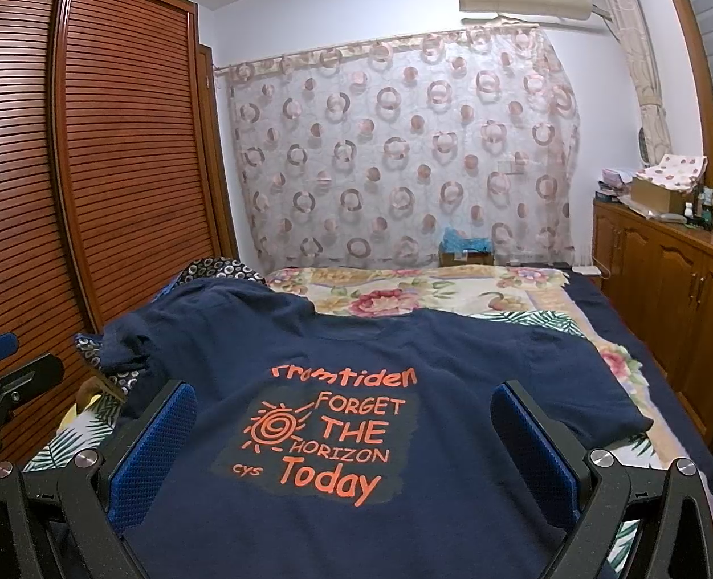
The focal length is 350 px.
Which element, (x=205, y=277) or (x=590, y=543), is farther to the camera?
(x=205, y=277)

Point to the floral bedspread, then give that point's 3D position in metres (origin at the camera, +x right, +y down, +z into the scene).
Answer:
[402, 298], at (0.164, 0.034, 1.283)

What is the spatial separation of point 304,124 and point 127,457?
2.300 m

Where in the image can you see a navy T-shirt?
[345, 549]

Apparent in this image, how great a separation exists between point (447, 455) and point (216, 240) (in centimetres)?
140.5

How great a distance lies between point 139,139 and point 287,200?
133.7 centimetres

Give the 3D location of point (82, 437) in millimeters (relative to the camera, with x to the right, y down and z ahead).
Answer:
(-319, 175, 308)

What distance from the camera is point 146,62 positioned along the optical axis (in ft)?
3.039

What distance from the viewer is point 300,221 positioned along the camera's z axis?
2.308 metres

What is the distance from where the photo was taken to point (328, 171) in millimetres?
2154

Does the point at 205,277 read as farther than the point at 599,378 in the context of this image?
Yes

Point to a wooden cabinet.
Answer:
(688, 293)

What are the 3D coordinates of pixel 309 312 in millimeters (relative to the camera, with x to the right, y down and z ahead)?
(-74, 36, 566)

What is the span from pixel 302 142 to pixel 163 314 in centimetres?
192.8

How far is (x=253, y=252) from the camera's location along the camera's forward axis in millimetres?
2472

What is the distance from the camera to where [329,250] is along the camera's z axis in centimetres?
231.9

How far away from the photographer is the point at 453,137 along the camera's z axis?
75.40 inches

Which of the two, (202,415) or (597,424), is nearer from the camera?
(597,424)

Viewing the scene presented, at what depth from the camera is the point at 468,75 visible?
1757mm

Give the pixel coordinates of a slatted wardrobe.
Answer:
(32,178)

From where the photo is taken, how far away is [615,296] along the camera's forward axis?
5.306 feet
